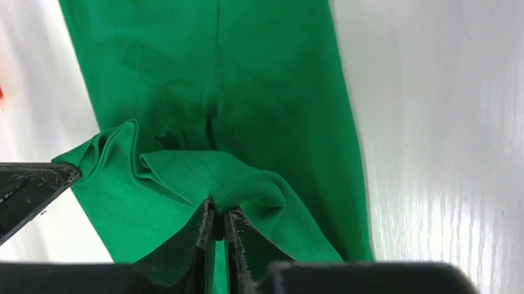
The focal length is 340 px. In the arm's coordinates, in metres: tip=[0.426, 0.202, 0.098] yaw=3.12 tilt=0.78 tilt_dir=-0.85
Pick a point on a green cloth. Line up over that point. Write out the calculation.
Green cloth: pixel (205, 49)
Where the gripper would land: (297, 155)
Error right in the image ≈ -0.066 m
Error up in the image ≈ 0.067 m
Image right, in the arm's axes = (cos(yaw), sin(yaw)) = (cos(3.12), sin(3.12)) = (-1.000, 0.022)
Image up, in the arm's axes = (-sin(yaw), cos(yaw)) = (-0.022, -1.000)
Move = error right · image right + error up · image up = -0.066 · (-1.000, 0.022) + 0.067 · (-0.022, -1.000) = (0.065, -0.068) m
New position = tip + move = (0.426, 0.202) + (0.065, -0.068) = (0.491, 0.134) m
Length of the move = √(0.065² + (-0.068)²) = 0.094 m
Already lined up (within 0.02 m)? 0.094 ≥ 0.02, so no
